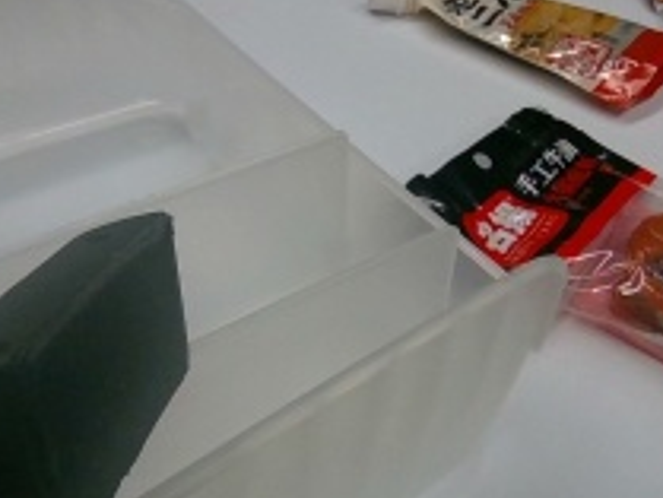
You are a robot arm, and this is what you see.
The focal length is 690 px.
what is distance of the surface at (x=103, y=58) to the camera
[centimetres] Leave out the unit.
30.0

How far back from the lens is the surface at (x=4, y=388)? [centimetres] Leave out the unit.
6.7

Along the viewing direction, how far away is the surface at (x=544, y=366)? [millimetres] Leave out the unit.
222

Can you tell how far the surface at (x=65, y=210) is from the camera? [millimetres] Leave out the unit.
274

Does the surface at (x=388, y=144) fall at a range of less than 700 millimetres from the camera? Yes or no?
Yes

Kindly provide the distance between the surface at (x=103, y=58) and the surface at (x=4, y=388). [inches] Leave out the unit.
10.2

